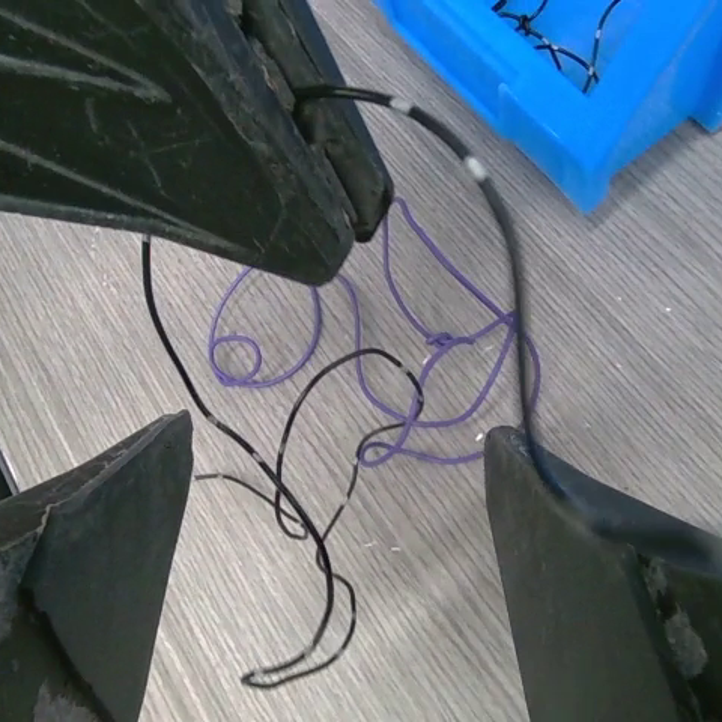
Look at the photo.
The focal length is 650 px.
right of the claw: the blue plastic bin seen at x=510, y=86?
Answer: Yes.
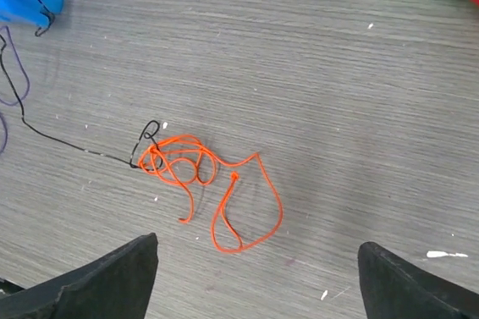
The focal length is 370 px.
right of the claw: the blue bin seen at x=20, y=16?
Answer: No.
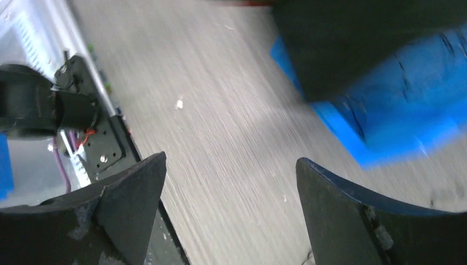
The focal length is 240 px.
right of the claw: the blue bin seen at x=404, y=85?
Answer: Yes.
